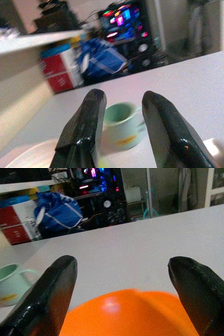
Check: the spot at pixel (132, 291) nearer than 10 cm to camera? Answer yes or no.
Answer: No
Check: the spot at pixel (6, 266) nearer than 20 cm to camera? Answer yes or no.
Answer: No
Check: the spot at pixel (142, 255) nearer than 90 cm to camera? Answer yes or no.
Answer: Yes
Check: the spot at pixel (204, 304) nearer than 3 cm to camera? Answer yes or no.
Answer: No
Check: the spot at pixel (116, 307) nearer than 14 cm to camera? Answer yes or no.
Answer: No
